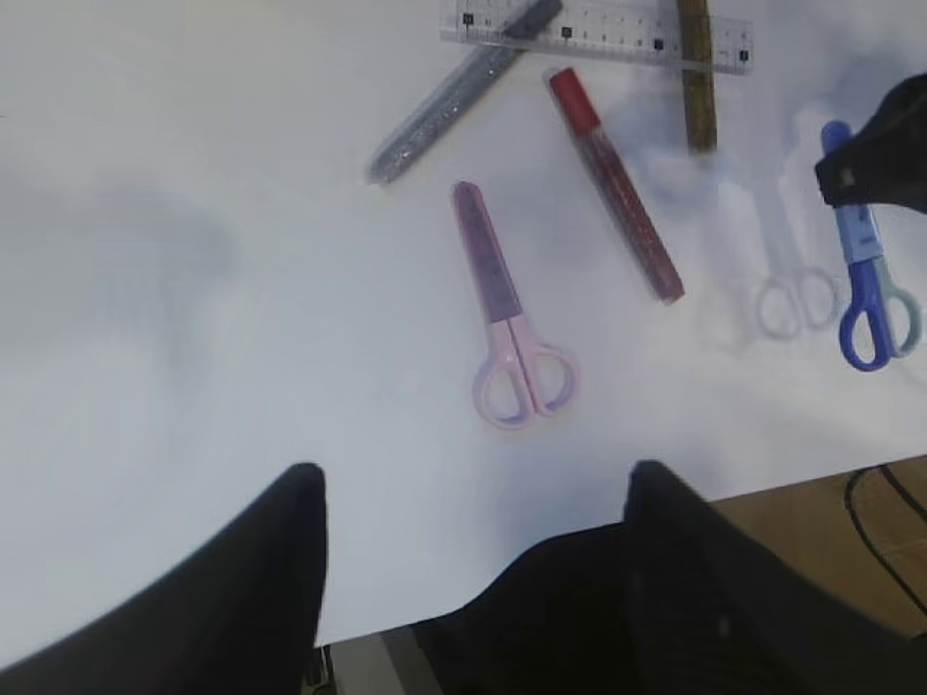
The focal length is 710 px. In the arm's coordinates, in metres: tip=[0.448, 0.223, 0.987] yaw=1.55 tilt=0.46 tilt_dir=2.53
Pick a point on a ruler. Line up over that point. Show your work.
Ruler: pixel (590, 29)
Where the gripper would land: (346, 396)
Gap right in the image ≈ 0.117 m
Gap up in the image ≈ 0.181 m
Image right, in the arm's axes = (cos(yaw), sin(yaw)) = (cos(1.55), sin(1.55)) = (0.021, 1.000)
Image up, in the arm's axes = (-sin(yaw), cos(yaw)) = (-1.000, 0.021)
Move = gap right × image right + gap up × image up = 0.117 × (0.021, 1.000) + 0.181 × (-1.000, 0.021) = (-0.179, 0.121) m
New position = tip + move = (0.448, 0.223) + (-0.179, 0.121) = (0.269, 0.344) m
Distance to move = √((-0.179)² + 0.121²) = 0.216 m
Lined up to begin with (within 0.02 m)? 0.216 ≥ 0.02, so no
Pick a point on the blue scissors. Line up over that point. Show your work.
Blue scissors: pixel (871, 281)
Where the gripper would land: (346, 396)
Gap right in the image ≈ 0.260 m
Gap up in the image ≈ 0.057 m
Image right, in the arm's axes = (cos(yaw), sin(yaw)) = (cos(1.55), sin(1.55)) = (0.021, 1.000)
Image up, in the arm's axes = (-sin(yaw), cos(yaw)) = (-1.000, 0.021)
Move = gap right × image right + gap up × image up = 0.260 × (0.021, 1.000) + 0.057 × (-1.000, 0.021) = (-0.052, 0.261) m
New position = tip + move = (0.448, 0.223) + (-0.052, 0.261) = (0.396, 0.484) m
Distance to move = √((-0.052)² + 0.261²) = 0.266 m
Lined up to begin with (within 0.02 m)? 0.266 ≥ 0.02, so no
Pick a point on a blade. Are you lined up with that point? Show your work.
Blade: pixel (487, 264)
Where the gripper would land: (346, 396)
Gap right in the image ≈ 0.067 m
Gap up in the image ≈ 0.063 m
Image right, in the arm's axes = (cos(yaw), sin(yaw)) = (cos(1.55), sin(1.55)) = (0.021, 1.000)
Image up, in the arm's axes = (-sin(yaw), cos(yaw)) = (-1.000, 0.021)
Move = gap right × image right + gap up × image up = 0.067 × (0.021, 1.000) + 0.063 × (-1.000, 0.021) = (-0.062, 0.068) m
New position = tip + move = (0.448, 0.223) + (-0.062, 0.068) = (0.386, 0.291) m
Distance to move = √((-0.062)² + 0.068²) = 0.092 m
Lined up (within 0.02 m)? 0.092 ≥ 0.02, so no
